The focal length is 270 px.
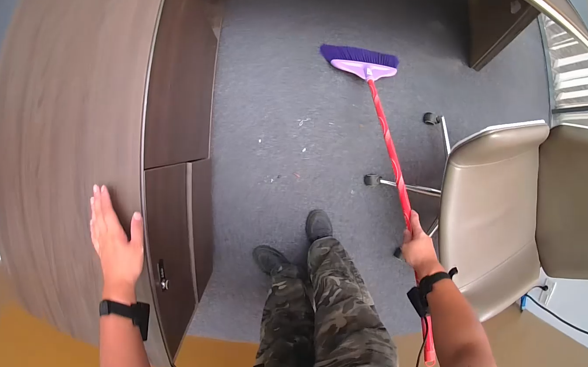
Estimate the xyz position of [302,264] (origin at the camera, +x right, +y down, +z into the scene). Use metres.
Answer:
(0.035, 0.344, 1.104)

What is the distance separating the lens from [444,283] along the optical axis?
16.13 inches

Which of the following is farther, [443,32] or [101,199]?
[443,32]

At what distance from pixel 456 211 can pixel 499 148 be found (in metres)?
0.21

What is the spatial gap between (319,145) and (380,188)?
328 millimetres

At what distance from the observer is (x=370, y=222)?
3.749 ft

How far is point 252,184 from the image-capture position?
1.05 m

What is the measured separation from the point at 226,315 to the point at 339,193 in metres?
0.76

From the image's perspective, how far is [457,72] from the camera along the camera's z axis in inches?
42.48

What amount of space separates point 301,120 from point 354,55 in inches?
13.97

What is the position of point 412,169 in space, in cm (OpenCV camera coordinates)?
(52.4, -5.6, 111.0)

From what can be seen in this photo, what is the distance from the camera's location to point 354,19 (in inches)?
40.65

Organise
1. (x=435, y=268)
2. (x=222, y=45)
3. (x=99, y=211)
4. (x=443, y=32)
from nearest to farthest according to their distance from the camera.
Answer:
(x=99, y=211), (x=435, y=268), (x=222, y=45), (x=443, y=32)

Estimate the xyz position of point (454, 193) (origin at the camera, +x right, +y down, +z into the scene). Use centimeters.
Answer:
(42.7, 3.5, 62.7)

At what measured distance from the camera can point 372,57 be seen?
0.99 meters

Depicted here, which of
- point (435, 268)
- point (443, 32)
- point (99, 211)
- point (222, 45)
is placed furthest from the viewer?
point (443, 32)

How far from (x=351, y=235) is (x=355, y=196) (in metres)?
0.18

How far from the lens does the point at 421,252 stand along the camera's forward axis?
1.634 feet

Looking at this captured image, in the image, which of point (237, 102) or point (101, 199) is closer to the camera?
point (101, 199)

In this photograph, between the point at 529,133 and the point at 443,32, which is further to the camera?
the point at 443,32

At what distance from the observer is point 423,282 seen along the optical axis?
1.464 feet

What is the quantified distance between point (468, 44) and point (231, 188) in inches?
55.85

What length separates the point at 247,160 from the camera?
1033mm
